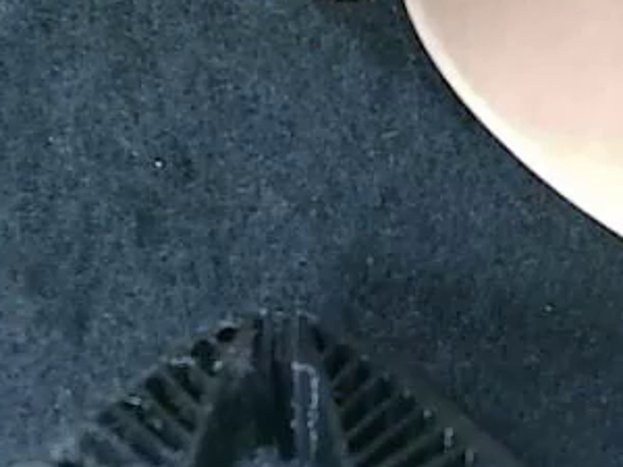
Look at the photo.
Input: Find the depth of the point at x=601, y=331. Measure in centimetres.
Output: 14.9 centimetres.
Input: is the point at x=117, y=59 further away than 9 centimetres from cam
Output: Yes.
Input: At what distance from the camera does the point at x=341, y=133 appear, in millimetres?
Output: 158 millimetres.
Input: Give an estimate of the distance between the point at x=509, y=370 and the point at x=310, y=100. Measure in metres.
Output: 0.055 metres.
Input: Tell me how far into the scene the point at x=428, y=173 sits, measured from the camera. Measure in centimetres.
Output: 15.5 centimetres.
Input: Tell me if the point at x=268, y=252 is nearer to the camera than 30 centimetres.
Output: Yes.
